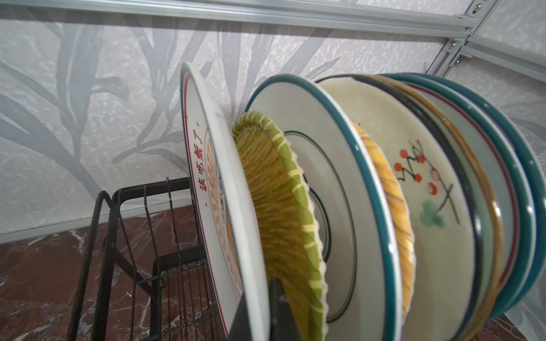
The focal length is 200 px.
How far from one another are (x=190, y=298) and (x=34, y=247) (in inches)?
12.94

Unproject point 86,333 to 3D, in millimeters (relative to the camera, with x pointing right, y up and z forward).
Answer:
(-302, -246, 306)

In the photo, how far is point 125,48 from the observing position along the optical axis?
11.01 inches

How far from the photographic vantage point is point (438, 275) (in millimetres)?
106

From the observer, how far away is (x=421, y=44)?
0.480 metres

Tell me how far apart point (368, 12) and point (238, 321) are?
434mm

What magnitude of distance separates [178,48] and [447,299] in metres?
0.389

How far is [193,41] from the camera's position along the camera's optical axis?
0.307 m

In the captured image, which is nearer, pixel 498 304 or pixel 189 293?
pixel 498 304

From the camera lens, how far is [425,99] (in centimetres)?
11.0

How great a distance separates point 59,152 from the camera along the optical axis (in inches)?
13.11

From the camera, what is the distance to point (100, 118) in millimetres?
325

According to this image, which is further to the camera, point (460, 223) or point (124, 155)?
point (124, 155)

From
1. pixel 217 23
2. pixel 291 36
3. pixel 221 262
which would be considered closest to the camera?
pixel 221 262

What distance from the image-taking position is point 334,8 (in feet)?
1.041

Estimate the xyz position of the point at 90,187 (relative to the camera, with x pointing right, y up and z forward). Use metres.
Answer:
(-0.384, -0.033, 0.399)

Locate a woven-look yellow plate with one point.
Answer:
[276, 192]

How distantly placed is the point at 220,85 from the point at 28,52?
0.830 ft
